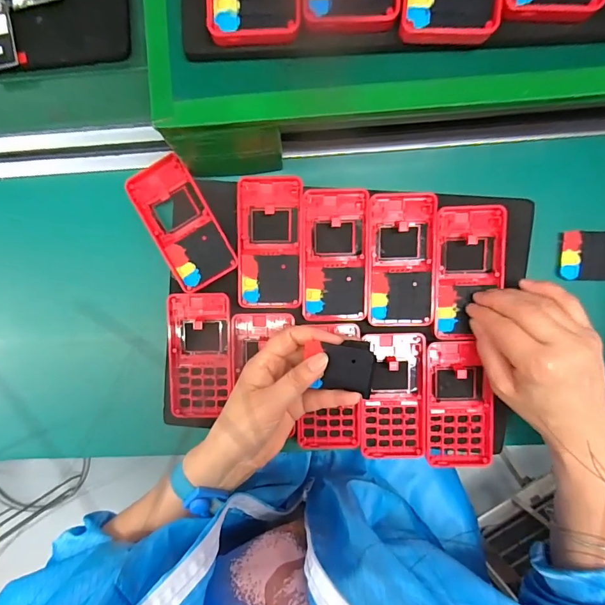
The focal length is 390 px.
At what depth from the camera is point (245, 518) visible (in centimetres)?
32.7

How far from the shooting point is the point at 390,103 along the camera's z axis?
319 millimetres

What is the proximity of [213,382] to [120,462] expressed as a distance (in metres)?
1.081

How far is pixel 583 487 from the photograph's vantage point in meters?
0.315

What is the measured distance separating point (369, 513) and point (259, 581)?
5.45 inches

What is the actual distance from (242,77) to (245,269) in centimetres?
15.1

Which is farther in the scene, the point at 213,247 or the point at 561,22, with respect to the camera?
the point at 213,247

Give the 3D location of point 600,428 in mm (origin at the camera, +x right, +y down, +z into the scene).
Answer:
(232, 102, 308)

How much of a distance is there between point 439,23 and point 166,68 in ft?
0.623

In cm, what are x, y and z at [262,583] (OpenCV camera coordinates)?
(-2.8, 19.7, 24.4)

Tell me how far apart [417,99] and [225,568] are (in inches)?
14.93

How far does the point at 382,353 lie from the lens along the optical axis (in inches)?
15.00

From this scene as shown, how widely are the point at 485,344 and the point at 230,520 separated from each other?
0.903 ft

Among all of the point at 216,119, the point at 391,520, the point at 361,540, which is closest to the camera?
the point at 361,540

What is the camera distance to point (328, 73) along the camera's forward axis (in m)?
0.308

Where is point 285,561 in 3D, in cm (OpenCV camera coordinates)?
(-1.3, 19.8, 26.9)

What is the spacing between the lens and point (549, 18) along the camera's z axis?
0.292 m

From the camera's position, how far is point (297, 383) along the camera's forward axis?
11.85 inches

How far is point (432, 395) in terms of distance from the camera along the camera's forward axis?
0.382m

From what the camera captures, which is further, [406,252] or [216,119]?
[406,252]

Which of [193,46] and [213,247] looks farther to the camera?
[213,247]

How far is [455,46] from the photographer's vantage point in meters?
0.296

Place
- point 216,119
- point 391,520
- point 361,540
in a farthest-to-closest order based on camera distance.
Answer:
point 391,520, point 216,119, point 361,540
